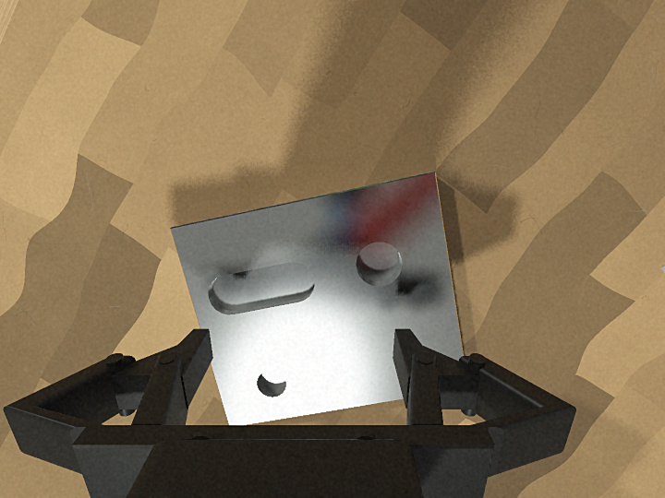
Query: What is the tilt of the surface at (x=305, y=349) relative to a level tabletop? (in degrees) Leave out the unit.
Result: 0
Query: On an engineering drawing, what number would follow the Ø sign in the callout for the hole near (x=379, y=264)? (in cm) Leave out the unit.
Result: 2
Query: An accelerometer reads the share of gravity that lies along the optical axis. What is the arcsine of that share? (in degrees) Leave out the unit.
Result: 79
